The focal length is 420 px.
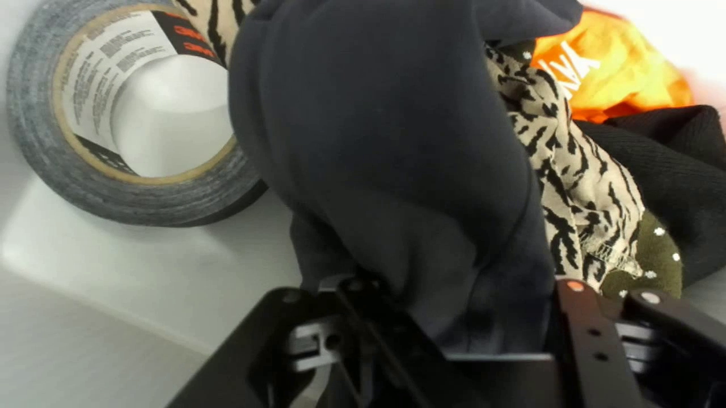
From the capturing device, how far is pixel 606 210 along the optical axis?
0.582ft

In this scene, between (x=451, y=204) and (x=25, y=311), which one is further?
(x=25, y=311)

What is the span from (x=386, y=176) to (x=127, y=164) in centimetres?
17.6

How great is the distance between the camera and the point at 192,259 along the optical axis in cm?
23.3

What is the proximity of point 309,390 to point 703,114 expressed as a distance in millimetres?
259

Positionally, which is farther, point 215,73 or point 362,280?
point 215,73

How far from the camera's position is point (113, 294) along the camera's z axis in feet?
0.744

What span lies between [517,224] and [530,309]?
0.086 feet

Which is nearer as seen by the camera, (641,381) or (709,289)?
(641,381)

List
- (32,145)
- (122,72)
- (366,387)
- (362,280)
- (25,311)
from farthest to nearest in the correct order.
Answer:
(122,72) > (25,311) > (32,145) > (362,280) > (366,387)

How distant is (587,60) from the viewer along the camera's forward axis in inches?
8.69

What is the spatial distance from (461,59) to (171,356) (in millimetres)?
202

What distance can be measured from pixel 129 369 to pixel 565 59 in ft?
0.886

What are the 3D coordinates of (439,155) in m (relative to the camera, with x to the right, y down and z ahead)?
(0.020, -0.014, 0.111)

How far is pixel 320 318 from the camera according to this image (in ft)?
0.381

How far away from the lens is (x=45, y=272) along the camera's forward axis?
223mm

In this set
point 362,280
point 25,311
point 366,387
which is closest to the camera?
point 366,387

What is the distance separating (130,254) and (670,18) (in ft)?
1.047

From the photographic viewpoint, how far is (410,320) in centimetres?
10.0

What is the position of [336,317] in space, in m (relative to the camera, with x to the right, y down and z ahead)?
(-0.008, 0.031, 0.117)

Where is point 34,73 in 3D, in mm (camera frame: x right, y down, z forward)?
(-142, -57, 179)

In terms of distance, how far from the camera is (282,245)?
23.8cm

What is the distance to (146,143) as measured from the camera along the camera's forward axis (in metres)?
0.231
